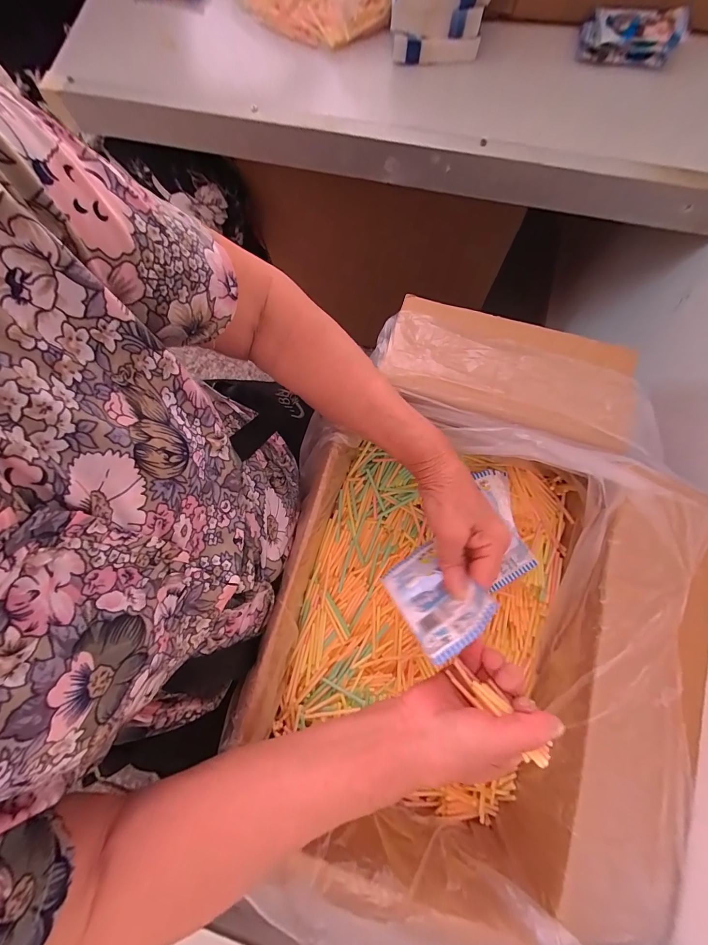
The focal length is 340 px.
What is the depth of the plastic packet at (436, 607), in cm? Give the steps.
Endpoints: (406, 557), (471, 643)
Real size ≈ 9.4 cm
Size in the image = √((471 − 406)² + (643 − 557)²) = 108 px
Depth = focal length × real size / size in the image = 340 × 9.4 / 108 = 29.6 cm
